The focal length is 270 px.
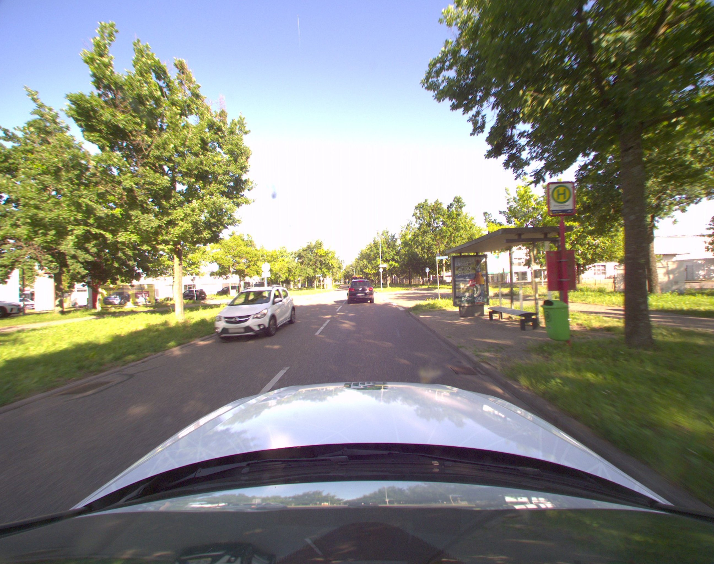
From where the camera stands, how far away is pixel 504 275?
985 centimetres

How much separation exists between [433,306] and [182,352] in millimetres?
10060

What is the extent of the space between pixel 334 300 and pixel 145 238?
13.7m

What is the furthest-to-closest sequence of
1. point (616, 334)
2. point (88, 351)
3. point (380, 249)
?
point (380, 249), point (88, 351), point (616, 334)

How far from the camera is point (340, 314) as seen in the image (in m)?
12.5

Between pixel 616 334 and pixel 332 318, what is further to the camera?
pixel 332 318

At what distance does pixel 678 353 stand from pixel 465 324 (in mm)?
4531

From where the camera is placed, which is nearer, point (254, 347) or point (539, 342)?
point (539, 342)

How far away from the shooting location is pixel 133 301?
2081 centimetres

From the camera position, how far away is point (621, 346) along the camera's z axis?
15.2ft

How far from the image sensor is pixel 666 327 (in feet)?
20.1

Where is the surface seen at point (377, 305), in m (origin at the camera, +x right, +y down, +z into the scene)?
(0.96, 1.53, 16.78)

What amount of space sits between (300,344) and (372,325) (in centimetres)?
332

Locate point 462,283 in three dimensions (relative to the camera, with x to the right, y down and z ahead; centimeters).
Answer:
(375, 10, 996)

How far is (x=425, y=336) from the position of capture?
756 centimetres

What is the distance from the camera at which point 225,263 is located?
119 ft

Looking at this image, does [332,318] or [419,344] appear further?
[332,318]

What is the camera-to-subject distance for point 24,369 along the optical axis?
521 cm

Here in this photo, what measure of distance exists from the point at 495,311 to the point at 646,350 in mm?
4551

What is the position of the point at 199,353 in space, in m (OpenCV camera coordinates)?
(-4.04, 1.79, 6.64)

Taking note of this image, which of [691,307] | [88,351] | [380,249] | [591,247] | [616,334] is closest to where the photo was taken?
[616,334]

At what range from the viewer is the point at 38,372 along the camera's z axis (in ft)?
16.9

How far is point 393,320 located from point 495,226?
40.7 feet
